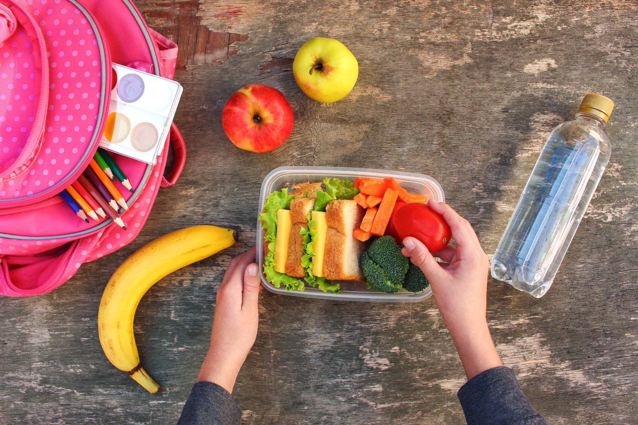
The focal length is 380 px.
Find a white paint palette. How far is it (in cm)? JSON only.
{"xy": [139, 113], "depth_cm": 34.8}
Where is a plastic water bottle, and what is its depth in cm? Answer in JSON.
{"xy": [555, 200], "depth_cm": 41.9}
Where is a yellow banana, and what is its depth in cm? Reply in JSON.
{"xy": [141, 283], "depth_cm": 40.4}
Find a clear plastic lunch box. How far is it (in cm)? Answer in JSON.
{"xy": [350, 174], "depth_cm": 40.4}
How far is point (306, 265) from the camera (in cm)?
35.8
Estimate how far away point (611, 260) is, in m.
0.430
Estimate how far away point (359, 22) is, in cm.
42.7
